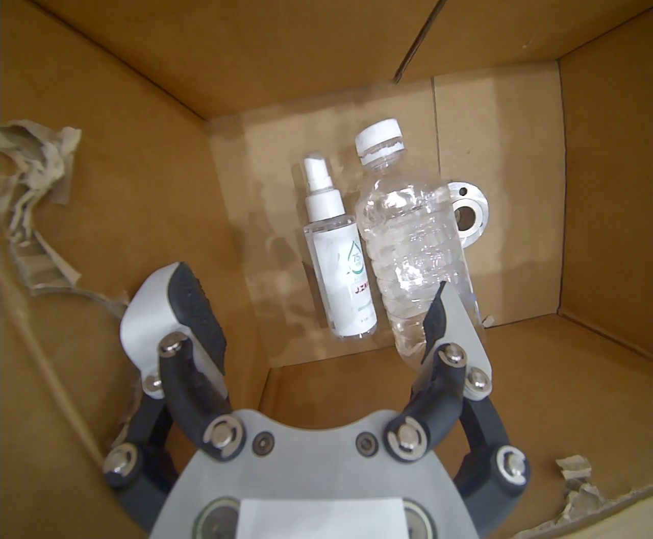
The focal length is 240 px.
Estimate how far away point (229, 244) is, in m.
0.19
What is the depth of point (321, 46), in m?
0.12
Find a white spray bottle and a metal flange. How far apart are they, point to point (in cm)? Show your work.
White spray bottle: pixel (339, 255), depth ≈ 16.9 cm
Metal flange: pixel (472, 212), depth ≈ 18.7 cm
Gap across the image ≈ 11.2 cm
Depth gap = 18.7 - 16.9 = 1.8 cm
Distance = √(gap across the image² + depth gap²) = √(11.2² + 1.8²) = 11.3 cm
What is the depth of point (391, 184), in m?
0.15
